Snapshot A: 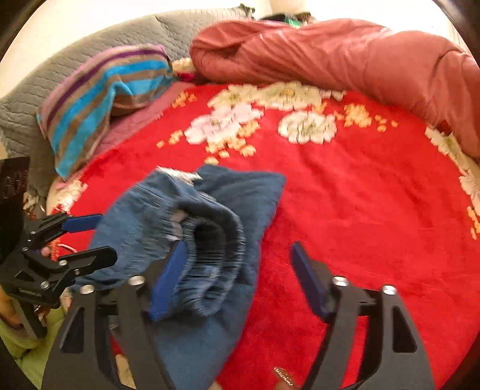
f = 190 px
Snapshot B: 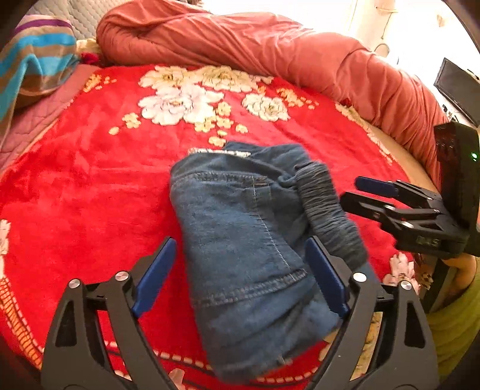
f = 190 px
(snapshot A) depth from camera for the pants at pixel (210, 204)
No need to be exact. 0.14m
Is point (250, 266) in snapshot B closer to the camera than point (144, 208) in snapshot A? yep
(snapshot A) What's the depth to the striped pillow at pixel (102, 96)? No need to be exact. 0.40m
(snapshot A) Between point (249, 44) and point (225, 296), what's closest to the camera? point (225, 296)
